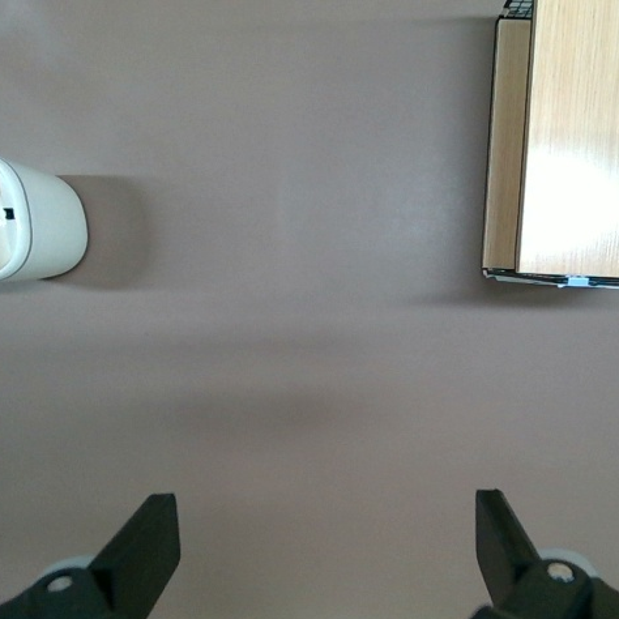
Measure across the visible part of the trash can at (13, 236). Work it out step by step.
Physical size ≈ 11.9 cm
Edge pixels: (13, 162), (13, 280)
Size in the image = 280 - 162 = 118 px
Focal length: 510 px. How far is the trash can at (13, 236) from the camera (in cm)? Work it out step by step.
Distance from the camera = focal length · physical size / size in the image = 510 · 11.9 / 118 = 51.4 cm
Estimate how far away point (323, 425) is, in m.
0.647
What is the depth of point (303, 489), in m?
0.657
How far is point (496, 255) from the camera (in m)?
0.604
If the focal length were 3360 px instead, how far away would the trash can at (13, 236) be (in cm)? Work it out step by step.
Distance from the camera = focal length · physical size / size in the image = 3360 · 11.9 / 118 = 338.8 cm
